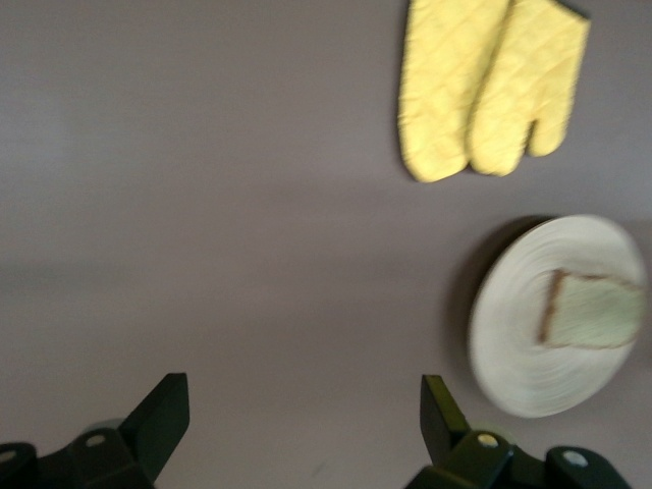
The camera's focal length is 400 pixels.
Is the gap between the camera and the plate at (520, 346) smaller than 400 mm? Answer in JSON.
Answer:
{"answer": false}
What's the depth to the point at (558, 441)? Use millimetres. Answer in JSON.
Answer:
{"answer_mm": 667}
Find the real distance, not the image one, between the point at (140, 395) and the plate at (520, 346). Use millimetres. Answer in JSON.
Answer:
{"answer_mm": 516}
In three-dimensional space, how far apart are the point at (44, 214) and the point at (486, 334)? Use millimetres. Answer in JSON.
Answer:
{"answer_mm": 549}
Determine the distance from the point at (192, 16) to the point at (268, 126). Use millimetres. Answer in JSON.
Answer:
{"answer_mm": 127}
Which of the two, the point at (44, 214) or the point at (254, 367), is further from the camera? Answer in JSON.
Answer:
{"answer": "point at (254, 367)"}
